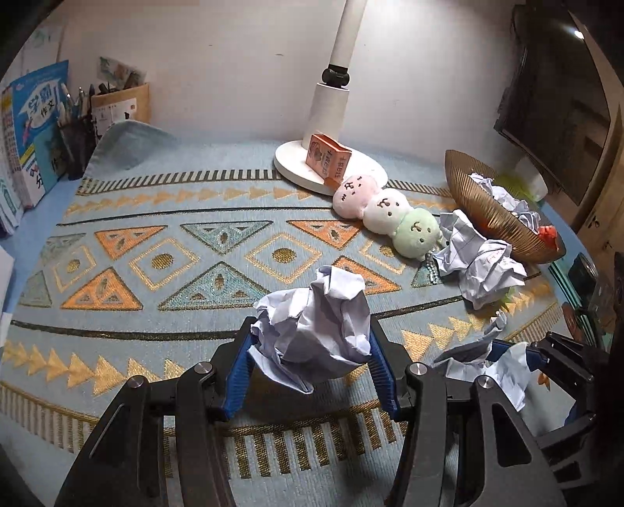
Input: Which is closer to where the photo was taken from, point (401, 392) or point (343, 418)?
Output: point (401, 392)
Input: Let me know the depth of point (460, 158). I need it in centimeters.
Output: 34.6 cm
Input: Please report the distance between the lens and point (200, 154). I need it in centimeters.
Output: 29.5 cm
